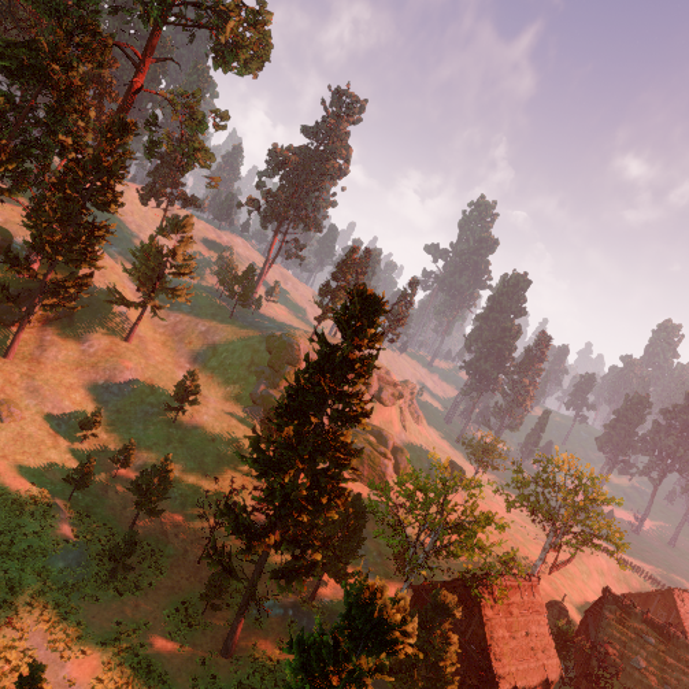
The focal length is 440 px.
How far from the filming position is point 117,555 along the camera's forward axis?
1173 inches

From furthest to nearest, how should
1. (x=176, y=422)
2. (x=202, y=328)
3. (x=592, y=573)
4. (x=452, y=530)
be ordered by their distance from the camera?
(x=592, y=573)
(x=202, y=328)
(x=176, y=422)
(x=452, y=530)

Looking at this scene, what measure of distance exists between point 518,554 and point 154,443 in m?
48.6

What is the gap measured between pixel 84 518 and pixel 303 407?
64.2 feet

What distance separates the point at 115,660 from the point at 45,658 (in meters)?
3.68

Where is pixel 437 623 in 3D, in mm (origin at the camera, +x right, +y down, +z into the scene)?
(5617, 16651, 27384)

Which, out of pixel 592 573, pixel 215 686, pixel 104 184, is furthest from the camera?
pixel 592 573

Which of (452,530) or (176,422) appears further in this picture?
(176,422)

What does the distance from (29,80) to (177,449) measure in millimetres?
33684

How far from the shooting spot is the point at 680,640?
39.0 metres

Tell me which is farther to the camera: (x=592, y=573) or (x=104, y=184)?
(x=592, y=573)

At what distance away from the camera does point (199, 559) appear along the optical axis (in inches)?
1377

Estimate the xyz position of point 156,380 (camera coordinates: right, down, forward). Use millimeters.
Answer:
(-21236, 3845, 50514)

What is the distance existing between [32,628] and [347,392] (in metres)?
21.1

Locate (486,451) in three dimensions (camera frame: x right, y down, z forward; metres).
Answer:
(22.88, 16.86, 71.08)

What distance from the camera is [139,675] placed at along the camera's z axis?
25775 mm

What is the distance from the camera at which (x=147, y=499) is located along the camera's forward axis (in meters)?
33.9

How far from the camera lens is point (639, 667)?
37.7 meters

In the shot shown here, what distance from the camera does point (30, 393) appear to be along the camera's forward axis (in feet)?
130

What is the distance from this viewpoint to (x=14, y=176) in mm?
37358

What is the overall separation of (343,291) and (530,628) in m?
47.3

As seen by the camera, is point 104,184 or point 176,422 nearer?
point 104,184

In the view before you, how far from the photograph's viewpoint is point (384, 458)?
58492mm
